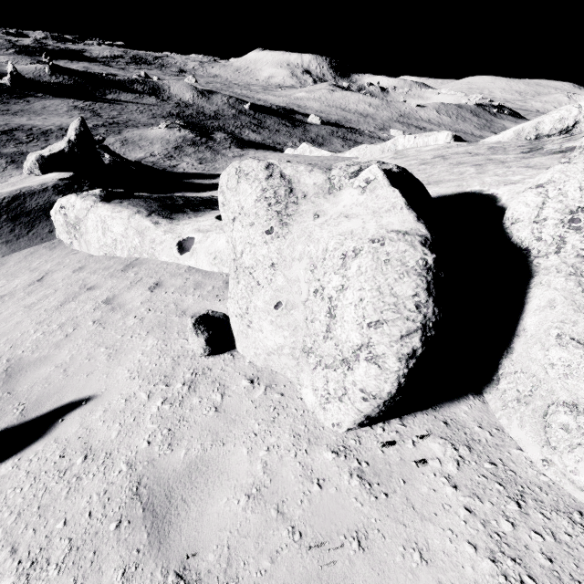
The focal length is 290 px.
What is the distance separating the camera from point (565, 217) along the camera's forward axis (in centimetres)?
278

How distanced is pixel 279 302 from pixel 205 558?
218cm

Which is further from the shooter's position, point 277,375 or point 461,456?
point 277,375

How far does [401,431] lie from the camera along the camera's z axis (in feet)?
8.66

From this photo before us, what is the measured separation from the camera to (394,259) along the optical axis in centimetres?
230

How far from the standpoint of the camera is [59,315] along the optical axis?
6633 mm

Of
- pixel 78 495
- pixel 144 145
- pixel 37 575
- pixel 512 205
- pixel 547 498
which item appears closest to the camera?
pixel 547 498

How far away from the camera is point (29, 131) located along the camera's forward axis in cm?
3934

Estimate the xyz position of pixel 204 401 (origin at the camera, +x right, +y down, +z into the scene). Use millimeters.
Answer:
(-1029, 1298, 3447)

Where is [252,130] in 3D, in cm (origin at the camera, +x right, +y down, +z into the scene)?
(-1071, -4347, 7881)

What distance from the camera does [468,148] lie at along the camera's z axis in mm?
6531

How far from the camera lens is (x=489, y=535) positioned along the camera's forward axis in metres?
1.91

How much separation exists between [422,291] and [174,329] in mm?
4237

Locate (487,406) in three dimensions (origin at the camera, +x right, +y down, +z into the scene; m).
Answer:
(1.80, 1.05, 2.69)

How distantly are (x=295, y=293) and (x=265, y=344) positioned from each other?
0.85 m

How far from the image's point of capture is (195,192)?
1961cm

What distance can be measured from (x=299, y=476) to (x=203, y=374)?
193cm

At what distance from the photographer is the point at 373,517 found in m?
2.12

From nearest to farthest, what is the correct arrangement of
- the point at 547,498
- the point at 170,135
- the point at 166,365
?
the point at 547,498, the point at 166,365, the point at 170,135

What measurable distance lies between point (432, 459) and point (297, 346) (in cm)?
157

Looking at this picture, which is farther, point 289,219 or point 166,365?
point 166,365

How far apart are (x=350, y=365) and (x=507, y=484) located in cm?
137

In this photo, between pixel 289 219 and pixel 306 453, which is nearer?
pixel 306 453
